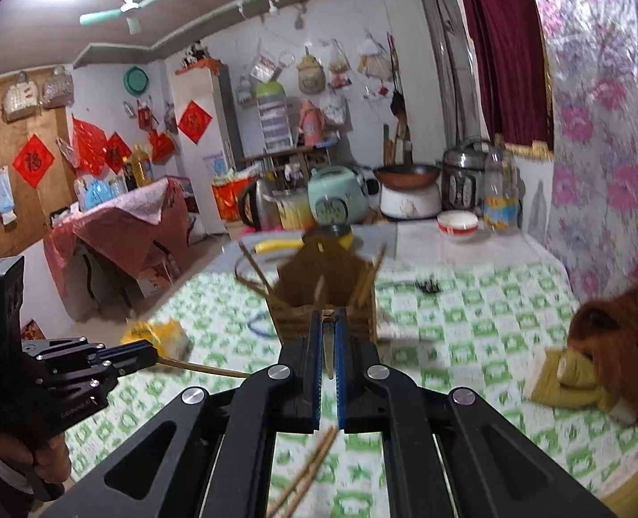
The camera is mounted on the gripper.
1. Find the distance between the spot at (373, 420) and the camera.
Around 7 cm
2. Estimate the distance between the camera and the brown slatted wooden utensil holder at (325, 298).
Around 38 cm
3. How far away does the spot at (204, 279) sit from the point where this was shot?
Around 76 cm
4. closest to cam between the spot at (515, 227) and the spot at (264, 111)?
The spot at (515, 227)
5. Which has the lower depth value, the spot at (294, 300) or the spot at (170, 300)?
The spot at (294, 300)
